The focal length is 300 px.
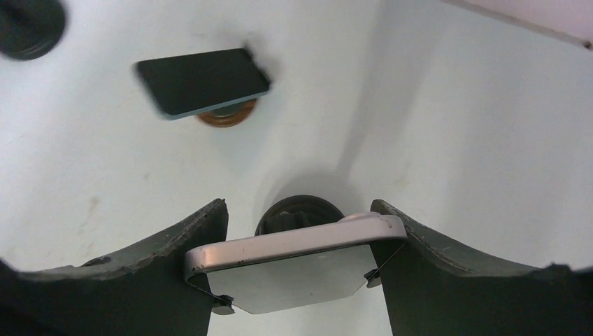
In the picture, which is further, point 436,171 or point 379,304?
point 436,171

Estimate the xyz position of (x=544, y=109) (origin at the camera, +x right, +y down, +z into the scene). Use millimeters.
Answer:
(326, -78, 396)

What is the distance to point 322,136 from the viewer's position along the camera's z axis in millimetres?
391

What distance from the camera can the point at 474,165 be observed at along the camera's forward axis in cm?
38.2

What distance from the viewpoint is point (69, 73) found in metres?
0.411

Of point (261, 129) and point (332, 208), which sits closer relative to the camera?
point (332, 208)

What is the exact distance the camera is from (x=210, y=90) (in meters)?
0.330

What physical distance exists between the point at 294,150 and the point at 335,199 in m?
0.081

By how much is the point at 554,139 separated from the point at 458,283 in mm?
444

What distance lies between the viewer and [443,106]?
39.8 cm

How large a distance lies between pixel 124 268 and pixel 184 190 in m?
0.329

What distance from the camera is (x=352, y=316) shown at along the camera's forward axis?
0.350 meters

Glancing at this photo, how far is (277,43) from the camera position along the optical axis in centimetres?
41.6

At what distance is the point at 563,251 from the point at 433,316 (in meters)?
0.410

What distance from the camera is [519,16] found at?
16.52 inches

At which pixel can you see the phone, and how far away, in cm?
(287,276), 11.4 cm

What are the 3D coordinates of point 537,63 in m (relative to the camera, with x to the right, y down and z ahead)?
(0.327, -0.144, 0.408)

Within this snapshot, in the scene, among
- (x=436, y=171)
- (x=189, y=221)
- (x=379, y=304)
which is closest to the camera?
(x=189, y=221)
